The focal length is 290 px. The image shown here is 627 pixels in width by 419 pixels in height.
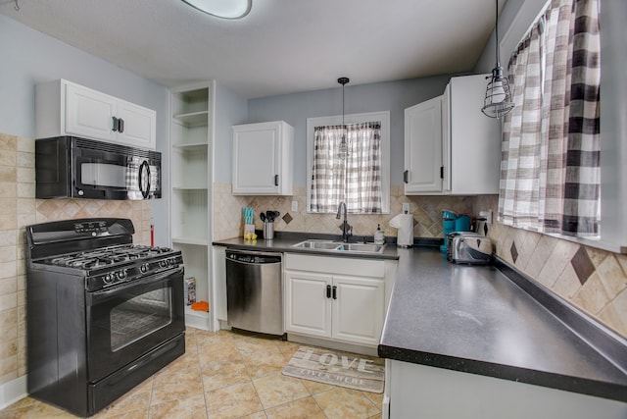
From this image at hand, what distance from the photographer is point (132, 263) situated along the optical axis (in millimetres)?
2031

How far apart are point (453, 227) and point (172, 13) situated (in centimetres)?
262

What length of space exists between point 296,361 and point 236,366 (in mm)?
482

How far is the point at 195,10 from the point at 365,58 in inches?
52.6

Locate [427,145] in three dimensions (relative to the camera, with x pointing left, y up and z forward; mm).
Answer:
(-937, 523, 2400)

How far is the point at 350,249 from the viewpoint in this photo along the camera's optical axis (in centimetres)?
291

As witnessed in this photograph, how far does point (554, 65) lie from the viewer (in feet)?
3.56

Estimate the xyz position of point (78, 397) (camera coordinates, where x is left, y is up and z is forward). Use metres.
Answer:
(1.43, -1.15, 1.78)

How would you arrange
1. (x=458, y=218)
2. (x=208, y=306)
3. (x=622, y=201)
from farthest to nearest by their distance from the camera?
(x=208, y=306) → (x=458, y=218) → (x=622, y=201)

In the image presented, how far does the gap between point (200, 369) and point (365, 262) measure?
1567mm

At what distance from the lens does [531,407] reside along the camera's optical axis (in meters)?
0.80

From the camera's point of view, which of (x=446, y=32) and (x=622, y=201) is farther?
(x=446, y=32)

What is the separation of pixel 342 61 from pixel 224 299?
2504 mm

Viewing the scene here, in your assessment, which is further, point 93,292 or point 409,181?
point 409,181

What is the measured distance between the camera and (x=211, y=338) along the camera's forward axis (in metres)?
2.84

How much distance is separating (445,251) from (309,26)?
2.01 meters

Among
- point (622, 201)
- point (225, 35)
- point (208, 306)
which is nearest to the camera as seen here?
point (622, 201)

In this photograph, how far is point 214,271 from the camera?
2.97 m

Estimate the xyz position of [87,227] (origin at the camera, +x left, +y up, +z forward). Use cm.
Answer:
(177, -14, 229)

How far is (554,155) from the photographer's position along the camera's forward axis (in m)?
1.06

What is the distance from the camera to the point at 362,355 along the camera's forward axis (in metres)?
2.54

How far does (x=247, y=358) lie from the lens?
2471 millimetres

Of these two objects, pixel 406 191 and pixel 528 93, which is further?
pixel 406 191
